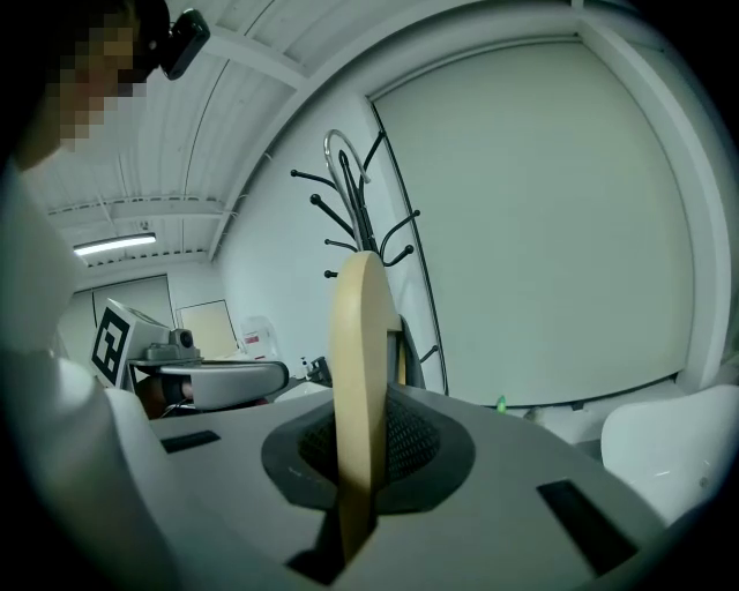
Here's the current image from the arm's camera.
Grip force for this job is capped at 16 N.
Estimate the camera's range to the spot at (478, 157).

Roughly 23.6 inches.

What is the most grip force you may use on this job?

I may use at most 16 N of grip force.

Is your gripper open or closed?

I can't tell from this view.

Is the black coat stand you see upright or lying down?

The coat stand is upright.

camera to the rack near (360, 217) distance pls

I'd estimate 18.1 inches.

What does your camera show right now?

A fisheye view of a white room with a pale wooden piece sticking up in front of a grey surface, a black coat stand behind it, a large pale panel on the wall, and a person with a blurred face at the left.

